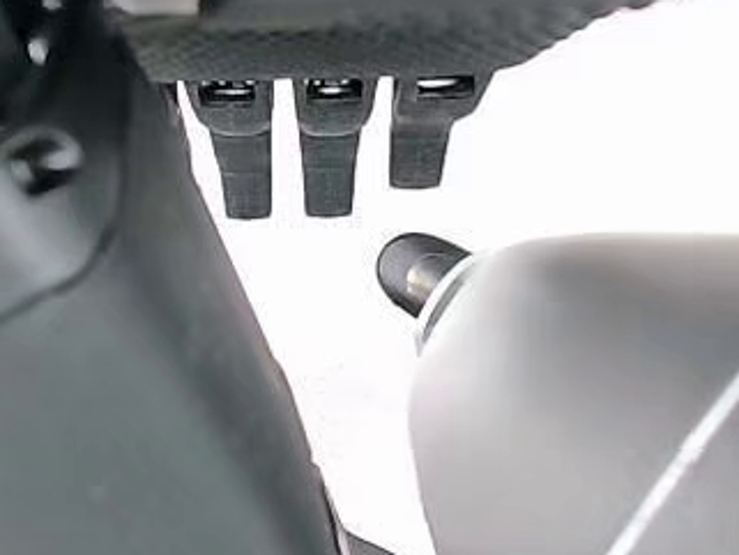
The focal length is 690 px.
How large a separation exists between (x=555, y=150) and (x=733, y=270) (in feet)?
1.547

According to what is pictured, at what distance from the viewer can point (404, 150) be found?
0.526ft

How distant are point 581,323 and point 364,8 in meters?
0.061

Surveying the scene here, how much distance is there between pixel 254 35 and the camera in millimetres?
80

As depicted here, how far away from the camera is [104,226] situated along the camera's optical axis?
0.057m

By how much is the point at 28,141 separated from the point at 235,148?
105 millimetres

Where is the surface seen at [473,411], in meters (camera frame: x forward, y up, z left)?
(0.114, -0.021, -0.016)

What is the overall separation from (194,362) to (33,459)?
0.059ft

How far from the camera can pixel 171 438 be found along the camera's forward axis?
0.221 ft

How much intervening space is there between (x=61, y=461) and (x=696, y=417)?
0.071 m

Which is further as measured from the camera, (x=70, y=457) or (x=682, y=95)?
(x=682, y=95)

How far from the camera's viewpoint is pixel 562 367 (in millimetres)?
106

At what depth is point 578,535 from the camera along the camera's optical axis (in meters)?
0.091

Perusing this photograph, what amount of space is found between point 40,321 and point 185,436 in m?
0.020

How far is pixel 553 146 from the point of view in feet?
1.798

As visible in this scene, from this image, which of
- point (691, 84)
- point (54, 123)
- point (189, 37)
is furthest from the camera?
point (691, 84)

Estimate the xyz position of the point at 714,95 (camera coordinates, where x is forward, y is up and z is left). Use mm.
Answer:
(544, 130, -239)

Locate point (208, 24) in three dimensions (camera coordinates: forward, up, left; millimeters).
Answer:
(68, 26, 16)

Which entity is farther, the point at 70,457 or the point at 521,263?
the point at 521,263

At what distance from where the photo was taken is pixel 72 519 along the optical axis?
6.7 centimetres

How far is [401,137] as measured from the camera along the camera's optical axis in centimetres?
15.6

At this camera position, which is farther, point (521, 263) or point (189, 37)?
point (521, 263)

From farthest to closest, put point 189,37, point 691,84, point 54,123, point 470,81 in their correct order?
point 691,84, point 470,81, point 189,37, point 54,123
